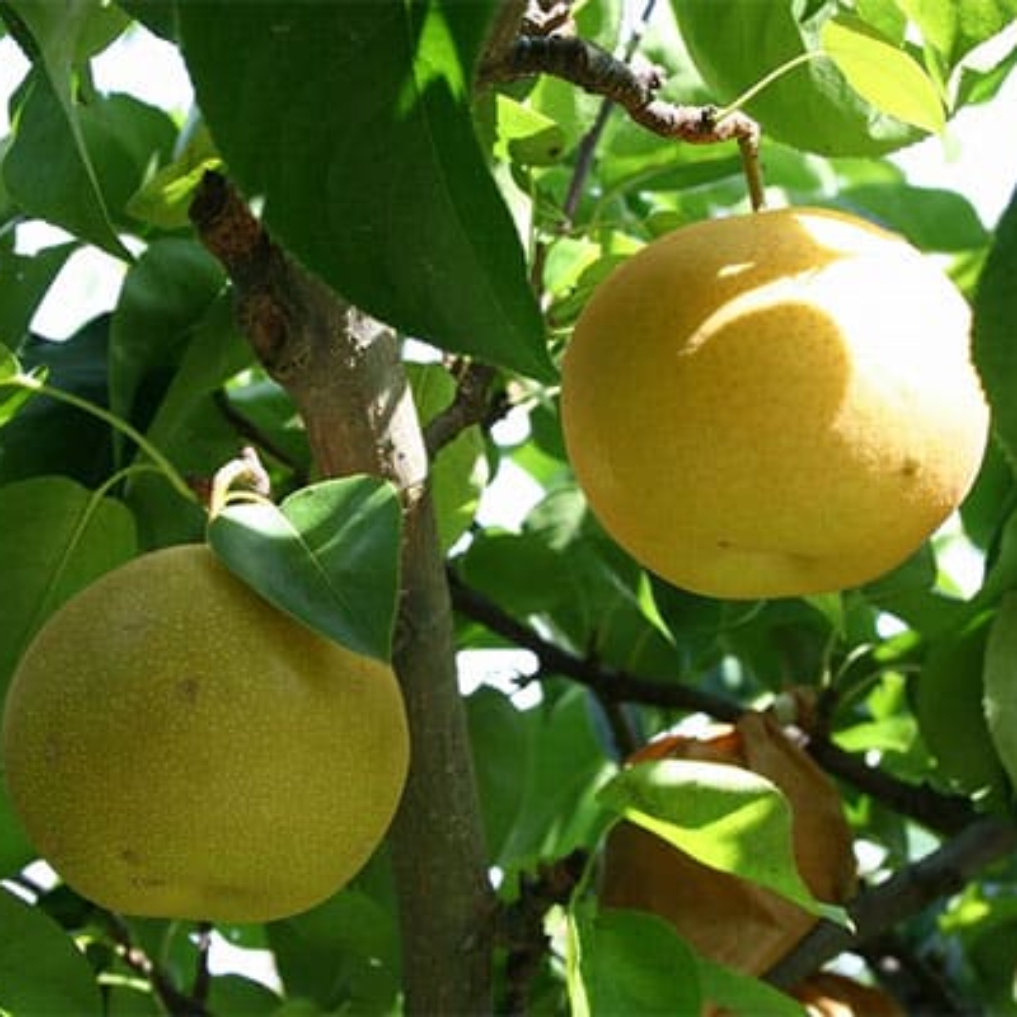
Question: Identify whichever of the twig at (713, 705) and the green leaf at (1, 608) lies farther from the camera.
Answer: Farther: the twig

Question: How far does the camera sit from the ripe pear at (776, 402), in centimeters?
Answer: 65.6 centimeters.

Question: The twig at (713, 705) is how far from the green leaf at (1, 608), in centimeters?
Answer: The distance is about 23.8 centimeters.

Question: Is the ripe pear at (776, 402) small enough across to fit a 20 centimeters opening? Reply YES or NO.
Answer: YES

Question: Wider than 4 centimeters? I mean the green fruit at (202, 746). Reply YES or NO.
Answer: YES

